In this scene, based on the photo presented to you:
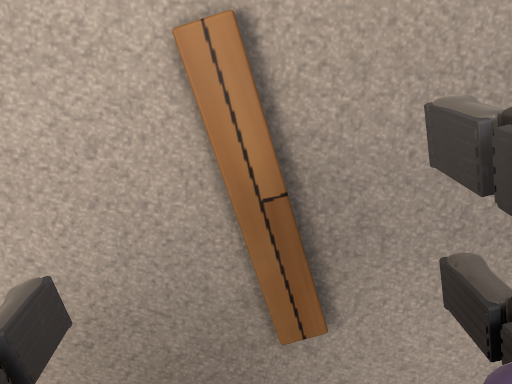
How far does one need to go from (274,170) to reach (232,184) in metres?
0.024

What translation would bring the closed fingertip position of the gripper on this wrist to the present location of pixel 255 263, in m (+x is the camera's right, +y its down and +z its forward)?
(0.004, 0.021, 0.110)

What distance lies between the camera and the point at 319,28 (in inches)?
8.75

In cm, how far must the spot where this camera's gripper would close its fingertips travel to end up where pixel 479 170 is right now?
7.6

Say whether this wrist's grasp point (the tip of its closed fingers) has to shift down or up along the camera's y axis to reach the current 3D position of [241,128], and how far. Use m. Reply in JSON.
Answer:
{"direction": "up", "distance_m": 0.055}

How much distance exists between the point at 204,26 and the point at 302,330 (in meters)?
0.188

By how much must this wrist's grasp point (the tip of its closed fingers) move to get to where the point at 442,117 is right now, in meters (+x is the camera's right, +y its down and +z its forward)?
(0.055, -0.042, -0.027)

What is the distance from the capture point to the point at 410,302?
28.2 centimetres

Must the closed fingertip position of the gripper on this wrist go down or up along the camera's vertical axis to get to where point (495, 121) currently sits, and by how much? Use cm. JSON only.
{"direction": "up", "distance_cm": 3.9}

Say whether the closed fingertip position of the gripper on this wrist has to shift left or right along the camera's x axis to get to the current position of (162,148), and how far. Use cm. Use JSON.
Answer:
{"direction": "left", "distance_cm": 4.8}

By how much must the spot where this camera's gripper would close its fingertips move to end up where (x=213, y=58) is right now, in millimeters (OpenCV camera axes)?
(-17, -88, 69)

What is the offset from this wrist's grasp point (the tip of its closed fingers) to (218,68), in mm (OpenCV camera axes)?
(-15, -84, 71)

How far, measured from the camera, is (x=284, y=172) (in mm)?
248

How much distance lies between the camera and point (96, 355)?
0.941 ft

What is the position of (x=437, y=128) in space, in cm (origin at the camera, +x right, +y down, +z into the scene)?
(5.2, -1.8, 12.4)

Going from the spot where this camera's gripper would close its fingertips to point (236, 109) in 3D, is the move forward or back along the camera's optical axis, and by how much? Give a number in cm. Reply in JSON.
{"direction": "forward", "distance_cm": 7.8}

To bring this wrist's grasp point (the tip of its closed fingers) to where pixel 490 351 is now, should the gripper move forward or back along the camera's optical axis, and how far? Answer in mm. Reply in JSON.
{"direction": "back", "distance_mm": 20}

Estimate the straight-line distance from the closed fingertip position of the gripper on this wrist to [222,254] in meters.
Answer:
0.122

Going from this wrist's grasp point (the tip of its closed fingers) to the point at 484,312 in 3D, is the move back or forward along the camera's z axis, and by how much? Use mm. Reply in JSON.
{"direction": "back", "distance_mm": 24}
